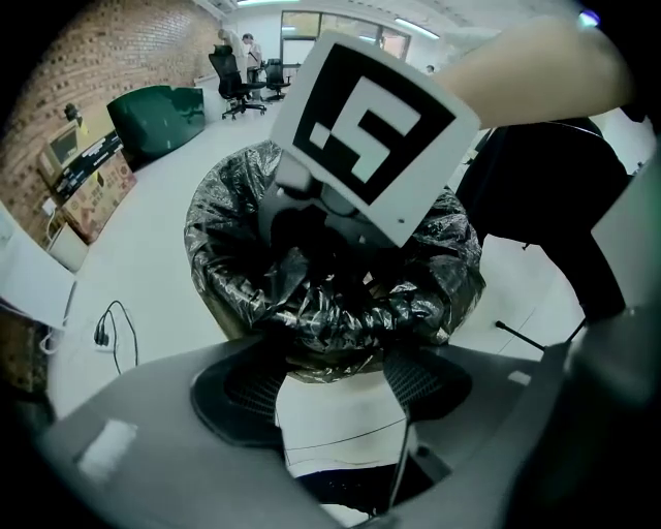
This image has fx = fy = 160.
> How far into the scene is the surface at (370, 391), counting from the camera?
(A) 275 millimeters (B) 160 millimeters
A
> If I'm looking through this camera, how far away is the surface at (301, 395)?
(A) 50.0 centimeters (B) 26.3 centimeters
B
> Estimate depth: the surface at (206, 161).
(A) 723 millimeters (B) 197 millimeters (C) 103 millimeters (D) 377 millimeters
A
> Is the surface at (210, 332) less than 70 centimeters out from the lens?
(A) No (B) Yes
B
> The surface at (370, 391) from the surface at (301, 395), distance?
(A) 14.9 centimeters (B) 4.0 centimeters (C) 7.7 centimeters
A
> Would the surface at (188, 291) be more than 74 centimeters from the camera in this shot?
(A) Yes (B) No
B
